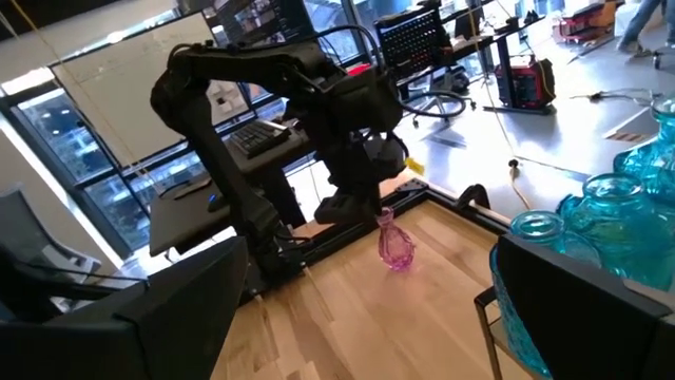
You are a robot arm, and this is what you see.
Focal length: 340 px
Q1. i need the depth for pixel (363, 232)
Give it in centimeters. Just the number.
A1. 73.8

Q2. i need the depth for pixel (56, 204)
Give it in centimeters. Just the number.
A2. 288.8

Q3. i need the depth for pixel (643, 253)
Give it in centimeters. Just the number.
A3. 20.8

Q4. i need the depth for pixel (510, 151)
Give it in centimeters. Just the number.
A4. 257.7

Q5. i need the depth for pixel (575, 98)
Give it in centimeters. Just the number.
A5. 294.4

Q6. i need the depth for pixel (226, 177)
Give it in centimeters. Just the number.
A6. 59.5

